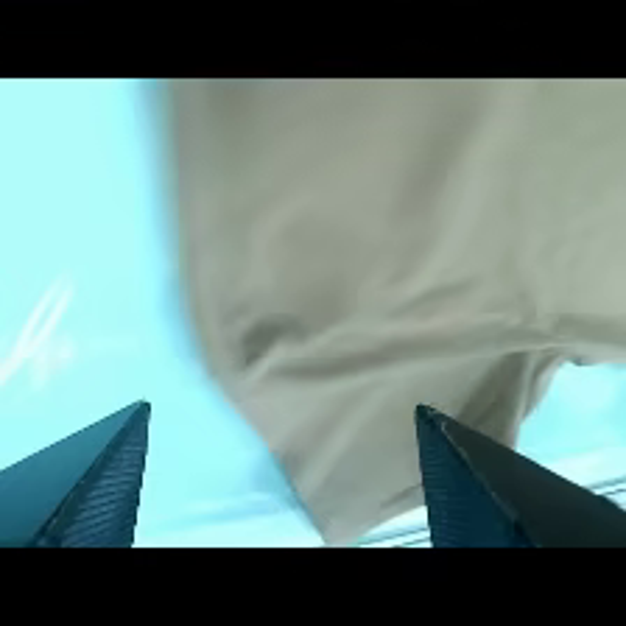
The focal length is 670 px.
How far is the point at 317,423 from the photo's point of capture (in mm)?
330

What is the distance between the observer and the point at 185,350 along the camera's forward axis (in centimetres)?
25.8

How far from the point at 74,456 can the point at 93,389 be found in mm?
170

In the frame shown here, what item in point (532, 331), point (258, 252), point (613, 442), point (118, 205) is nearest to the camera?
point (118, 205)

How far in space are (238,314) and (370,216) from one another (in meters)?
0.06

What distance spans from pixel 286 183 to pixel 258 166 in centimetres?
1.3

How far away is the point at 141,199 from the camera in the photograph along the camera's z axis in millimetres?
206

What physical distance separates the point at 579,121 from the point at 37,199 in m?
0.21

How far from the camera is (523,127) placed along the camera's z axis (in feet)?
0.85

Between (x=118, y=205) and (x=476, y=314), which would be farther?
(x=476, y=314)

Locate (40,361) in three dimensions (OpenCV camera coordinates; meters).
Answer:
(-0.086, 0.013, 0.231)

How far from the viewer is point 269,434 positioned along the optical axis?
31.7 cm

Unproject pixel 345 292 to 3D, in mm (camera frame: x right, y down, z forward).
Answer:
(22, -13, 275)

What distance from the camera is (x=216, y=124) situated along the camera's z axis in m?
0.20

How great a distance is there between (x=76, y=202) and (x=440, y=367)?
21.2cm

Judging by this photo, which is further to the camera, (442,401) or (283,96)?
(442,401)

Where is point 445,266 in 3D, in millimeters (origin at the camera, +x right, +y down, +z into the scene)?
(67, -25, 294)

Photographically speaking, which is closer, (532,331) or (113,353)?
(113,353)

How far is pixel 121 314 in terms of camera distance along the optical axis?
0.23 m

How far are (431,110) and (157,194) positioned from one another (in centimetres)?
10.1

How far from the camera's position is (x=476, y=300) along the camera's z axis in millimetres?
321

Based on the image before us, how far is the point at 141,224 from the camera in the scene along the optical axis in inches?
8.34

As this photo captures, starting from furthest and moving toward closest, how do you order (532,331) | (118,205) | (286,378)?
(532,331)
(286,378)
(118,205)
